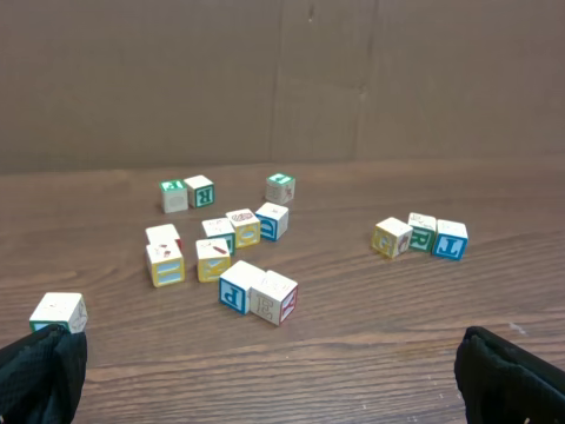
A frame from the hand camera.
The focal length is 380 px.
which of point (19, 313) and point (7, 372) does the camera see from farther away Point (19, 313).
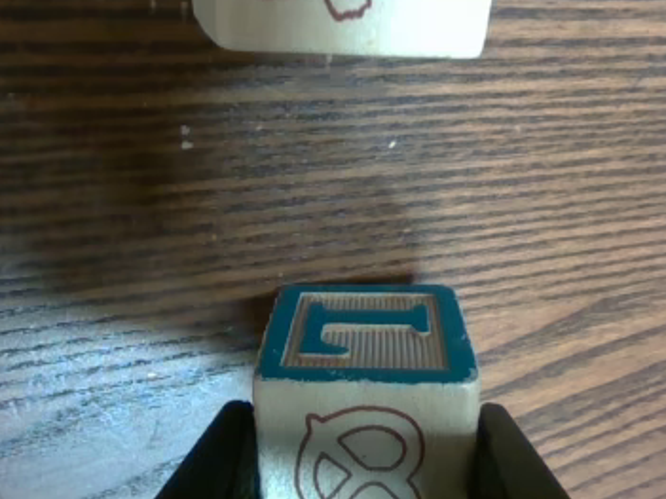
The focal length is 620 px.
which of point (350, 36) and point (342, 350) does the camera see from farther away Point (342, 350).
